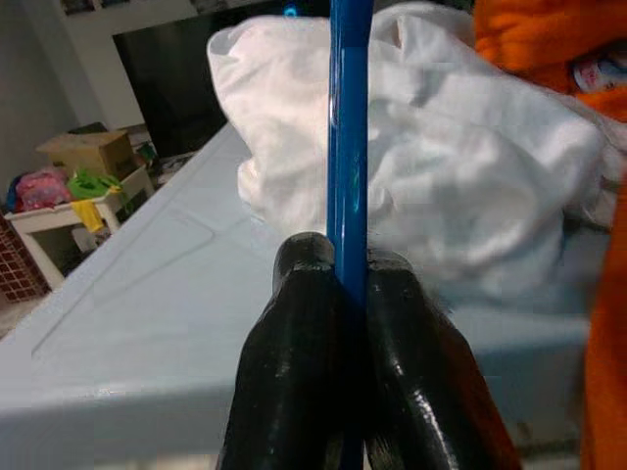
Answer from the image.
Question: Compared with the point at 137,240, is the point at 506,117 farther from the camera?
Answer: No

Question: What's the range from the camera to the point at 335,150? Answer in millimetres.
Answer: It's about 87 mm away.

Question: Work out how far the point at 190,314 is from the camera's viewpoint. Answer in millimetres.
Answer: The depth is 179 mm.

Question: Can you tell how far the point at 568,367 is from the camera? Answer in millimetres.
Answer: Roughly 140 mm.

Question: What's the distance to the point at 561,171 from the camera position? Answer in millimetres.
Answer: I'd estimate 147 mm.

